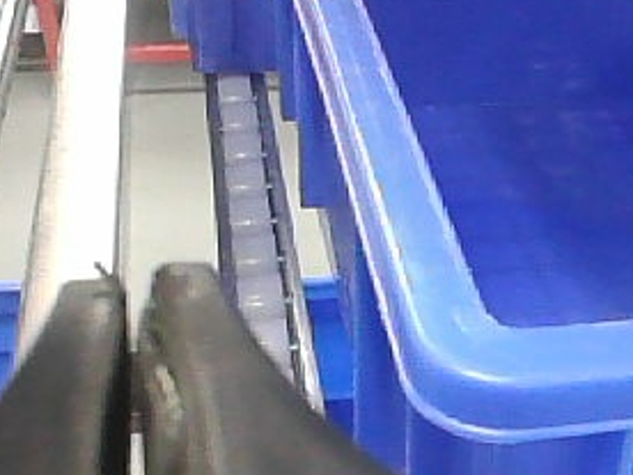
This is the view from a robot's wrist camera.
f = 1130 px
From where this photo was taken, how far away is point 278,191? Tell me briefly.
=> Around 58.4 centimeters.
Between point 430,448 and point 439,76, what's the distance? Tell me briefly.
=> Estimated: 42.2 centimeters.
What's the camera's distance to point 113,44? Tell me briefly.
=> I'd say 71.4 centimeters.
